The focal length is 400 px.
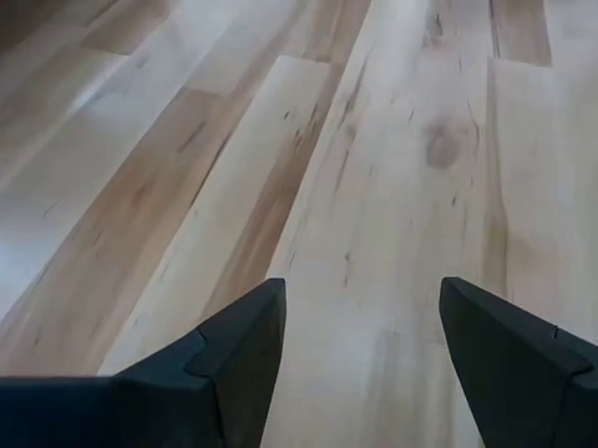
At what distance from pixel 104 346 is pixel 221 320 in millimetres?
93

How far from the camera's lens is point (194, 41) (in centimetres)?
26.9

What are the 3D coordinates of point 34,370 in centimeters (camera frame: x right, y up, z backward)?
(-9.1, -5.1, -14.6)

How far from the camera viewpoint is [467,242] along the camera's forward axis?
173mm

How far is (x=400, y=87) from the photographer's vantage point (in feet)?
0.785

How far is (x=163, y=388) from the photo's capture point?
0.045 meters

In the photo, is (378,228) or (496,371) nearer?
(496,371)

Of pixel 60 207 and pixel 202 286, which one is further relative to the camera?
pixel 60 207

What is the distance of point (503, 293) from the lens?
0.519 feet

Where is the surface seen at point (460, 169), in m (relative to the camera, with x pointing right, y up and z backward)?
(0.082, 0.027, -0.199)

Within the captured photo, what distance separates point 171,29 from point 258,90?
0.299 feet

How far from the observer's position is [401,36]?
27.4cm

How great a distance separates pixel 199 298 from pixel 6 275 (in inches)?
3.07

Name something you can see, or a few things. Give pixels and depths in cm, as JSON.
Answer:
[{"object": "desk", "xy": [404, 148], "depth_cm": 20.9}]

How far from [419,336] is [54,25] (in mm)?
300

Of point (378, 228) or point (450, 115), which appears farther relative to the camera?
point (450, 115)

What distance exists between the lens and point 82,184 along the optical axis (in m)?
0.196

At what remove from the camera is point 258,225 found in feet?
0.593
